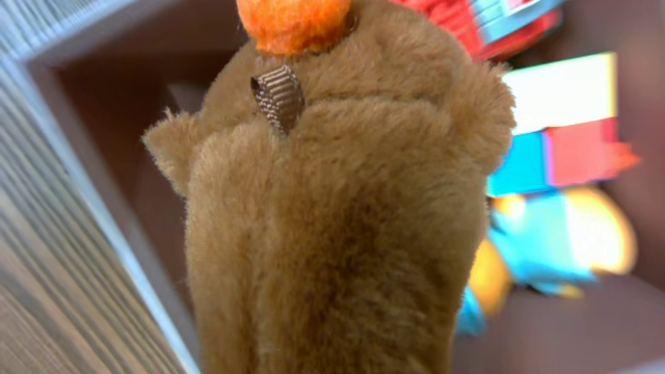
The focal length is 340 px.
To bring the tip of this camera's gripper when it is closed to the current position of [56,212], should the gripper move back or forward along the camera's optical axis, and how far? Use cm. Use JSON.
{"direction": "forward", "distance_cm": 11.8}

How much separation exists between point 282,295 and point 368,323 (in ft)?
0.050

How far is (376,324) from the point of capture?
56 millimetres

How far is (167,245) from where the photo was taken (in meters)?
0.142

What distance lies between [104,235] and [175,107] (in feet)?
0.324

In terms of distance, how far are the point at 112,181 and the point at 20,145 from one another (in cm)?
13.1

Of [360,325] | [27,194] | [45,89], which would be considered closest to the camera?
[360,325]

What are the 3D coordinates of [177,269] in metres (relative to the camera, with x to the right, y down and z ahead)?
(-0.064, 0.035, 0.140)

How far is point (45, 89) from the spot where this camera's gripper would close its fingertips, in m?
0.127

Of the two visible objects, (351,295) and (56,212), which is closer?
(351,295)

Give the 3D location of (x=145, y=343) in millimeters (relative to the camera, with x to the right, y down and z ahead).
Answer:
(-126, 108, 229)

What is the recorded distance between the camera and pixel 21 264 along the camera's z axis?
221 mm

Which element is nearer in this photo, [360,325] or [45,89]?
[360,325]

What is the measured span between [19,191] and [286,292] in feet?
0.800

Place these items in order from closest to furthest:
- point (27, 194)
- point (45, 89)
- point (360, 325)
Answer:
1. point (360, 325)
2. point (45, 89)
3. point (27, 194)

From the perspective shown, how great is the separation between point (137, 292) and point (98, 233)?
46mm

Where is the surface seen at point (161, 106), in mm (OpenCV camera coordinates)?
(-93, -44, 186)

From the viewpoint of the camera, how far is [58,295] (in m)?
0.224

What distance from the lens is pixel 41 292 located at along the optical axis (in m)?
0.224

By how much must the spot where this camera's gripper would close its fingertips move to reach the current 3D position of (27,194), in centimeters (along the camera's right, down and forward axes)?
(-19.1, -2.9, 11.6)

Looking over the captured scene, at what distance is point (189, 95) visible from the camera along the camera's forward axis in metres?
0.192

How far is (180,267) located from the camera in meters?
0.142

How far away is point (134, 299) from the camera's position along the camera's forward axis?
0.223 m

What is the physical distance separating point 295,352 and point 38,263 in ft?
0.817

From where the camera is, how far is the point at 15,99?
0.200m

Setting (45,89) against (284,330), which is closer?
(284,330)
